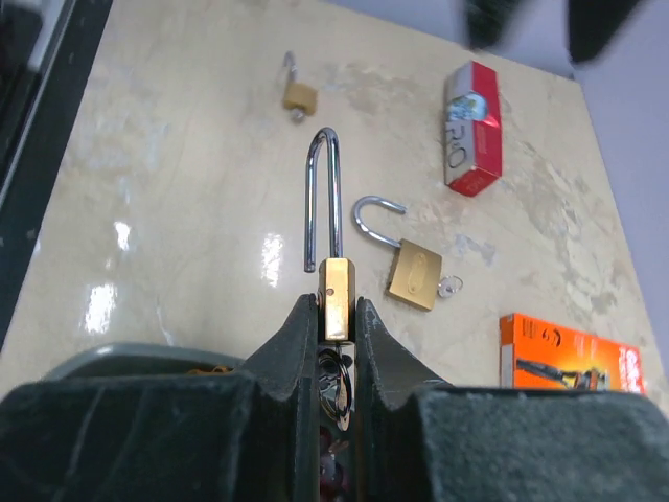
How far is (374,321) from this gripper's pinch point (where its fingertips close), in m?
0.035

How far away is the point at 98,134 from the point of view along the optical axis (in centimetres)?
39.1

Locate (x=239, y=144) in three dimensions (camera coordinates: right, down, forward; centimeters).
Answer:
(-10.9, -11.9, 43.6)

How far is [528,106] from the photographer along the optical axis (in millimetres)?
626

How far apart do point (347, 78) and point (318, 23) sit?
9.5 centimetres

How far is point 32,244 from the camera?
34.1cm

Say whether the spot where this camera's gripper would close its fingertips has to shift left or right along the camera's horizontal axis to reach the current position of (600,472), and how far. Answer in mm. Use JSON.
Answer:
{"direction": "right", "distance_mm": 20}

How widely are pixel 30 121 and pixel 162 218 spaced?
0.499ft

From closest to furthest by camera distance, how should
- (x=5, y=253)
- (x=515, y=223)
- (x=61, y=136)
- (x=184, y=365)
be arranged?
(x=184, y=365) → (x=5, y=253) → (x=61, y=136) → (x=515, y=223)

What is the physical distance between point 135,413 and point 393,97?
1.829 ft

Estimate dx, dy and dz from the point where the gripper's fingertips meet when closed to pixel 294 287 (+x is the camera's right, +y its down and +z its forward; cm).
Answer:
(-4.5, 1.1, 24.9)

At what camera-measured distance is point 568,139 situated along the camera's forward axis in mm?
625

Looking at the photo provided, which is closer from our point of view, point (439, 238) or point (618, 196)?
point (439, 238)

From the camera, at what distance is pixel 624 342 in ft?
1.672

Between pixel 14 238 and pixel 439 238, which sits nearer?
pixel 14 238

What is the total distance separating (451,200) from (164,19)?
1.294 feet

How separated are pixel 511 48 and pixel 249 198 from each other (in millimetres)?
534

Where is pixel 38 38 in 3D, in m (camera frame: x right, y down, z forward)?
(-0.302, -0.217, 0.404)

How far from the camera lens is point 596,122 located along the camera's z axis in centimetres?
65.7

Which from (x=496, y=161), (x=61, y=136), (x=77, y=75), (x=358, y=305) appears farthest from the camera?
(x=496, y=161)

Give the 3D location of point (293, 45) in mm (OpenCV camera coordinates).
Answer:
(-62, -267, 514)

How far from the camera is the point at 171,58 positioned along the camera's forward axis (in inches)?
17.67

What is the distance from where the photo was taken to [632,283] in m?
0.554

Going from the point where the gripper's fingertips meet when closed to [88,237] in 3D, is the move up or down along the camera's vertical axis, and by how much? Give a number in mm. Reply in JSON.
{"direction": "up", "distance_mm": 35}

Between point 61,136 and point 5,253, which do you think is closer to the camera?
point 5,253

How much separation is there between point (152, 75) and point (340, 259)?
16.16 inches

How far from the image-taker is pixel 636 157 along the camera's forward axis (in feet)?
1.934
